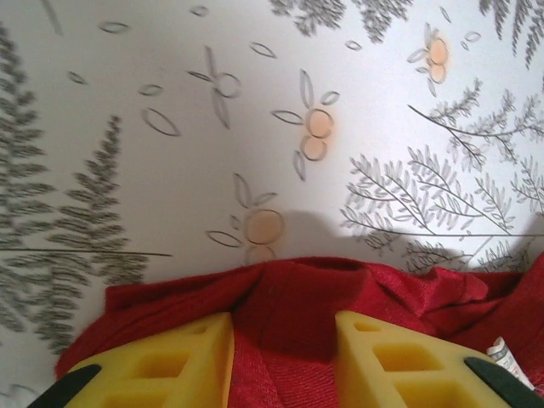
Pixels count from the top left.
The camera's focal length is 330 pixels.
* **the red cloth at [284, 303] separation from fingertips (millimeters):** 8
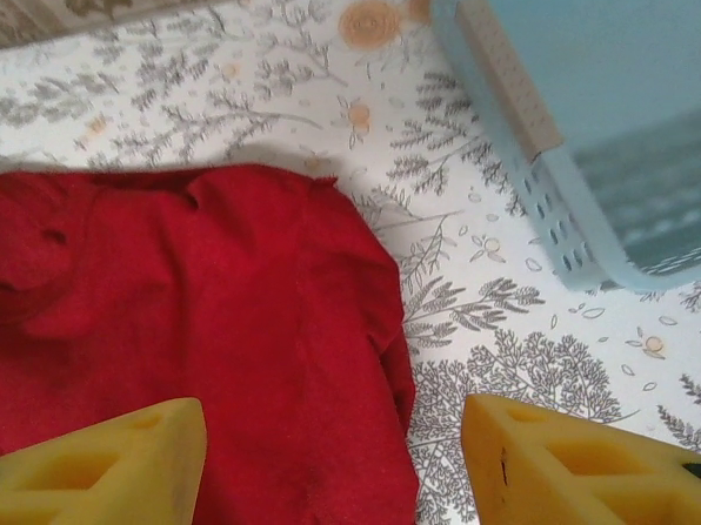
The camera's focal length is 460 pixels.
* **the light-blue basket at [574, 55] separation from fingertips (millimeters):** 271
